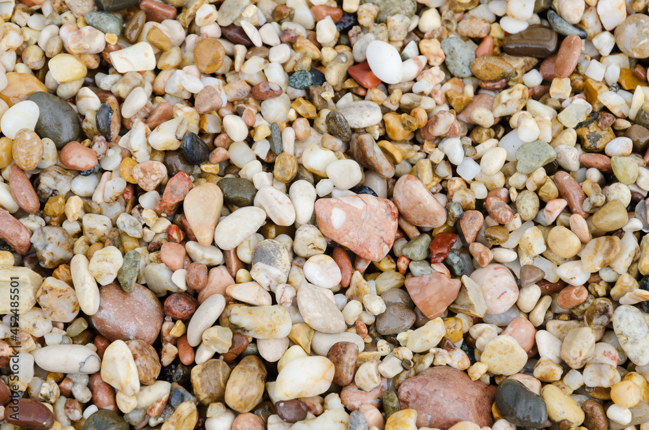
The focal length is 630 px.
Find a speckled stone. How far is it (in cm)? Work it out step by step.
Position in the image: (458, 56)
Endpoints: (450, 37), (466, 77)
Span in pixels = sqrt((466 - 450)**2 + (77 - 37)**2) = 43 px
Physical span ~ 1.4 cm
Depth = focal length * physical span / span in pixels = 630 * 1.4 / 43 = 20.5 cm
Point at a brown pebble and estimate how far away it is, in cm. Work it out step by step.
Position in the image: (23, 190)
Endpoints: (11, 165), (34, 213)
Span in pixels = sqrt((34 - 11)**2 + (213 - 165)**2) = 53 px
Physical span ~ 1.5 cm
Depth = focal length * physical span / span in pixels = 630 * 1.5 / 53 = 17.8 cm
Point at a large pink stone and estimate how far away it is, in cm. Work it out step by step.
Position in the image: (359, 223)
Endpoints: (315, 208), (394, 235)
Span in pixels = sqrt((394 - 315)**2 + (235 - 208)**2) = 83 px
Physical span ~ 2.4 cm
Depth = focal length * physical span / span in pixels = 630 * 2.4 / 83 = 18.2 cm
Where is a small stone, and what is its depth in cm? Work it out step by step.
Position in the image: (491, 68)
Endpoints: (470, 65), (513, 71)
Span in pixels = sqrt((513 - 470)**2 + (71 - 65)**2) = 43 px
Physical span ~ 1.4 cm
Depth = focal length * physical span / span in pixels = 630 * 1.4 / 43 = 20.5 cm
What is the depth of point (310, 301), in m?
0.173
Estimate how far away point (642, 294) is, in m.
0.173
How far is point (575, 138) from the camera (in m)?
0.195
